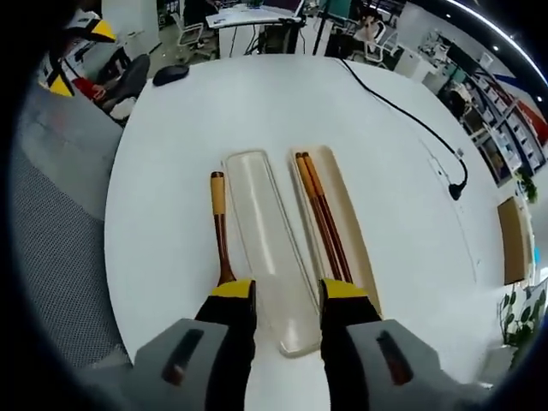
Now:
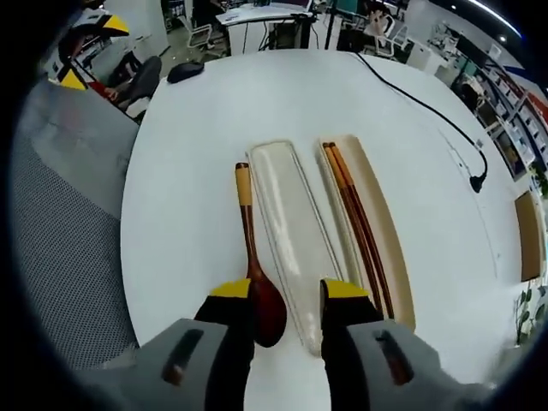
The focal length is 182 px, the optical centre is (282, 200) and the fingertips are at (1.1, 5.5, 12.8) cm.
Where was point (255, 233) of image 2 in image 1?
[228, 241]
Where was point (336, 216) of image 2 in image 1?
[306, 225]
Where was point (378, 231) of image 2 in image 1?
[347, 239]
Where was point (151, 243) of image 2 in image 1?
[134, 247]
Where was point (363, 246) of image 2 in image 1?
[331, 254]
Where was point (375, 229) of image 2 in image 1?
[343, 237]
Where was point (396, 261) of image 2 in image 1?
[364, 268]
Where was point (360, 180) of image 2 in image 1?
[331, 190]
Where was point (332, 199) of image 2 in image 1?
[302, 209]
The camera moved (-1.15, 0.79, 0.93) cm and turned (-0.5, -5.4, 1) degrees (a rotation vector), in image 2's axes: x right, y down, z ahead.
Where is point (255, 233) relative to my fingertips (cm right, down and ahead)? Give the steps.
Same point in image 1: (228, 241)
Lens distortion: small
With the camera's turn undone = (228, 241) rotated by (0.5, 5.4, -1) degrees = (247, 239)
Parallax in x = 247 - 255 = -8 px, too small to triangulate
Depth ~ 16.9 cm
Right of the camera = (x - centre x) * depth / focal length = (255 - 282) * 16.9 / 182 = -2.5 cm
Down from the camera = (y - centre y) * depth / focal length = (233 - 200) * 16.9 / 182 = 3.1 cm
From the fingertips = (right, down, depth) - fingertips = (-2.5, 3.1, 16.9) - (1.1, 5.5, 12.8) = (-3.6, -2.4, 4.1) cm
Would the fingertips close on that exact spot? no
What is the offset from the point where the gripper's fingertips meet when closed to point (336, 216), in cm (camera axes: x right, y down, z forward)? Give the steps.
Same point in image 1: (306, 225)
Lens distortion: too large to triangulate
Depth ~ 17.9 cm
Right of the camera ~ 5.5 cm
Down from the camera ~ 1.6 cm
From the fingertips = (right, down, depth) - fingertips = (5.5, 1.6, 17.9) - (1.1, 5.5, 12.8) = (4.4, -3.9, 5.1) cm
Would the fingertips close on that exact spot? no
